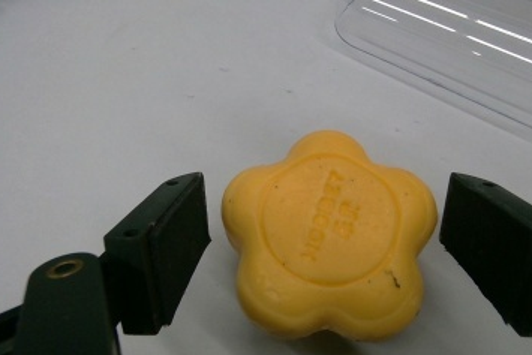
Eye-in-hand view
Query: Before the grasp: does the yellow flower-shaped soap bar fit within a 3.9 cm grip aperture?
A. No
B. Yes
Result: A
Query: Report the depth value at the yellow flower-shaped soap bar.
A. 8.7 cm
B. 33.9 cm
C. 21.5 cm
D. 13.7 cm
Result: A
